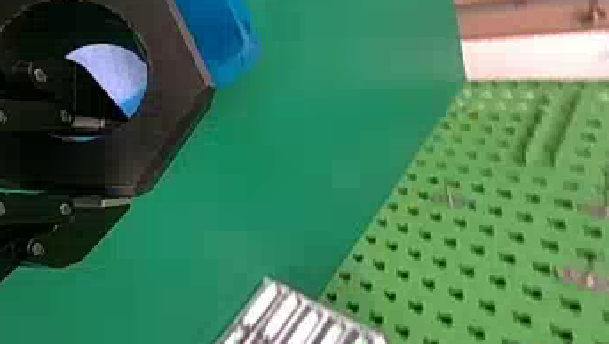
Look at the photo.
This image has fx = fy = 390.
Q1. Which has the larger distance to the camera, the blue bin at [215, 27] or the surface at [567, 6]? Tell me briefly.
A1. The surface at [567, 6] is the farther one.

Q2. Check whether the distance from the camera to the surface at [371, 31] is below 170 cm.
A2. yes

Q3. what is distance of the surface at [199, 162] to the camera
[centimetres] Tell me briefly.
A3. The depth is 50.3 cm.

